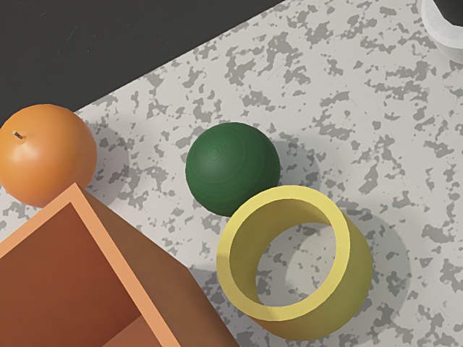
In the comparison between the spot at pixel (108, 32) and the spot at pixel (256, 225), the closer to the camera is the spot at pixel (256, 225).
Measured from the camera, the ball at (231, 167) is one hundred four centimetres away.
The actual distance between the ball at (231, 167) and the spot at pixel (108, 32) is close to ninety-seven centimetres.
